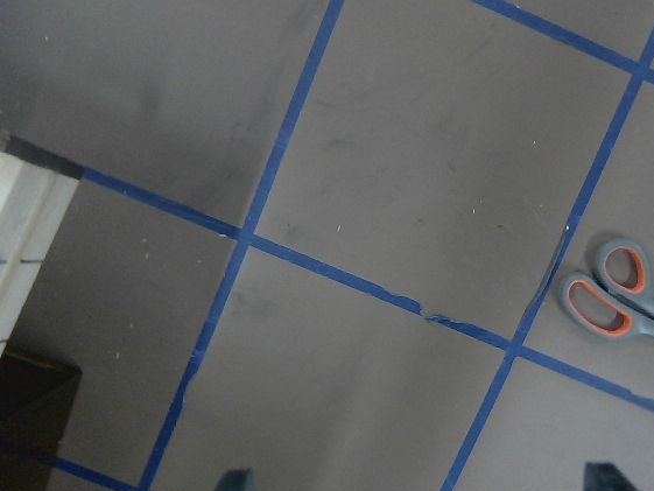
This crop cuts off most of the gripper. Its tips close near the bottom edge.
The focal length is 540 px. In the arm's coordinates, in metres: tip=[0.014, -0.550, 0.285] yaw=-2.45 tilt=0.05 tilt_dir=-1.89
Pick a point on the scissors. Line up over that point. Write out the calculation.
Scissors: pixel (644, 314)
Spot straight below the gripper: (379, 324)
Error right in the picture ≈ 0.218 m
Error up in the picture ≈ 0.004 m
Picture right, in the arm's axes = (cos(yaw), sin(yaw)) = (cos(-2.45), sin(-2.45)) = (-0.770, -0.638)
Picture up, in the arm's axes = (-sin(yaw), cos(yaw)) = (0.638, -0.770)
Move = error right × picture right + error up × picture up = 0.218 × (-0.770, -0.638) + 0.004 × (0.638, -0.770) = (-0.165, -0.142) m
Goal = tip + move = (0.014, -0.550) + (-0.165, -0.142) = (-0.151, -0.692) m
Length of the move = √((-0.165)² + (-0.142)²) = 0.218 m
Lined up already (within 0.02 m)? 0.218 ≥ 0.02, so no
